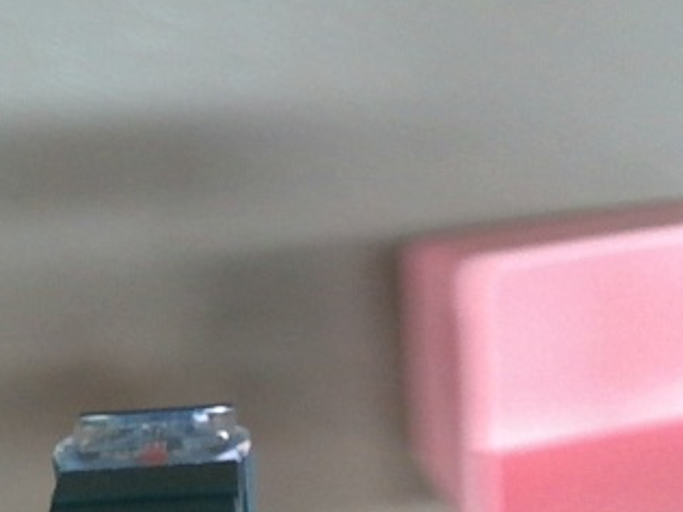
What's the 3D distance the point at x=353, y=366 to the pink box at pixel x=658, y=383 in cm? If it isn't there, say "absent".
13.2 cm.
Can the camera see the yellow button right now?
No.
